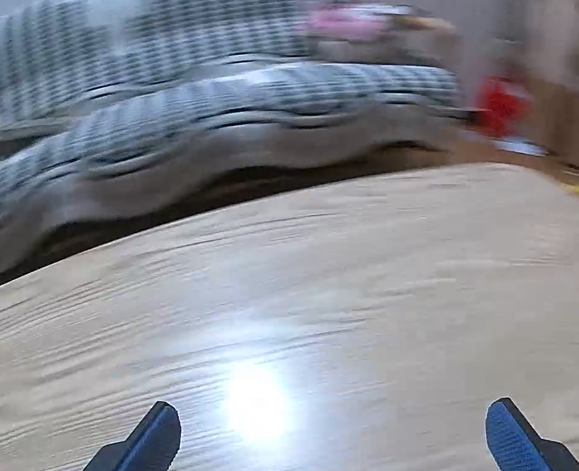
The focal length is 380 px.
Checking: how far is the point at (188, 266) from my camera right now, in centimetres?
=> I'd estimate 38.0 cm.
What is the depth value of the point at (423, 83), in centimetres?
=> Somewhere near 93.0 cm.
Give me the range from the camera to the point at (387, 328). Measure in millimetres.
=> The point at (387, 328) sits about 292 mm away.
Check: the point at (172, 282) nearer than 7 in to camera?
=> no
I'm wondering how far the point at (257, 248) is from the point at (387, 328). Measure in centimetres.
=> They're about 16.3 cm apart.
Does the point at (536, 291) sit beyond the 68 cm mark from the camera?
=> no
